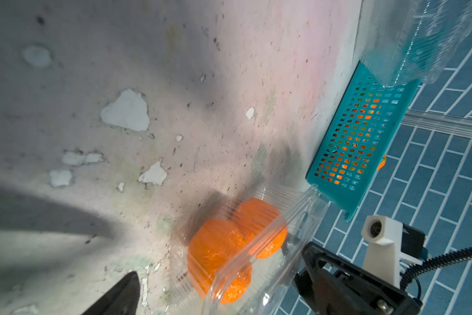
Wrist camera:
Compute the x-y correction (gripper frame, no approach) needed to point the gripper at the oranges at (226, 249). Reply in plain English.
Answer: Move the gripper 0.1 centimetres to the left and 3.0 centimetres down.
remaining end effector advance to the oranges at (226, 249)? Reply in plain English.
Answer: Something like 3.8 centimetres.
